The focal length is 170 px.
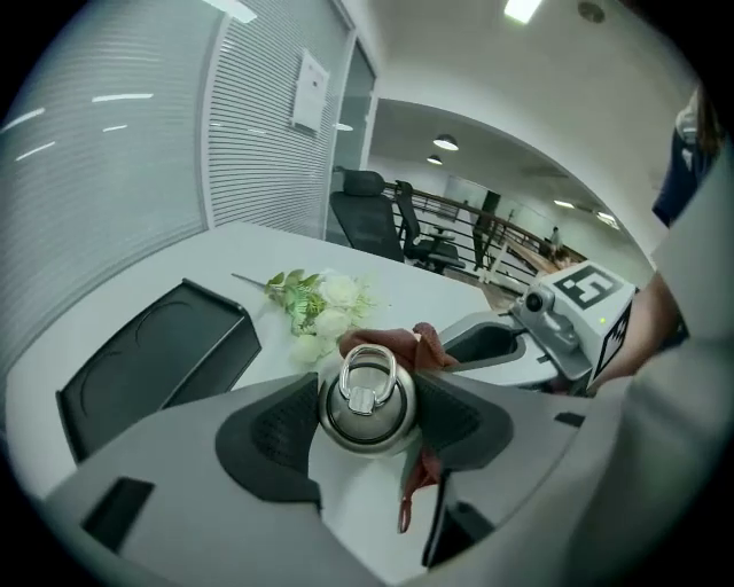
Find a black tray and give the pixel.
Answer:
[150,360]

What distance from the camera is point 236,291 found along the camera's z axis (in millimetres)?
298

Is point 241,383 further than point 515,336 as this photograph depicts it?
Yes

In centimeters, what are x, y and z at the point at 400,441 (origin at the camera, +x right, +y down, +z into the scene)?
(1.8, 7.7, 7.0)

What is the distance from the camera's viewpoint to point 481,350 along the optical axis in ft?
0.500

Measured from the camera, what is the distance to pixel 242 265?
0.377 metres

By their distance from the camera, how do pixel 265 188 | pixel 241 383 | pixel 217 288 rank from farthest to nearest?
pixel 265 188, pixel 217 288, pixel 241 383

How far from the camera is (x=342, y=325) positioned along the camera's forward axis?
0.193 m

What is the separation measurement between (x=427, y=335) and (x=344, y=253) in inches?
17.40

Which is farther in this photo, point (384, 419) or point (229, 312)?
point (229, 312)

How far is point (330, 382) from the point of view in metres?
0.088

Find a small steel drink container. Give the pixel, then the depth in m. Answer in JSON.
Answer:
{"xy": [365, 405], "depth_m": 0.074}

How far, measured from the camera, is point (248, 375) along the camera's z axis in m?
0.185

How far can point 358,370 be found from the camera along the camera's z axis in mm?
91

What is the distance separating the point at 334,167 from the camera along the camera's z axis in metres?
1.452

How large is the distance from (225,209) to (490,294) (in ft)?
10.299

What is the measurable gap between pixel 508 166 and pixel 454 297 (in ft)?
13.414

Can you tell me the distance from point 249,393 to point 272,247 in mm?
523

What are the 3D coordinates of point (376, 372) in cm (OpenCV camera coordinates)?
(0.6, 4.6, 8.9)
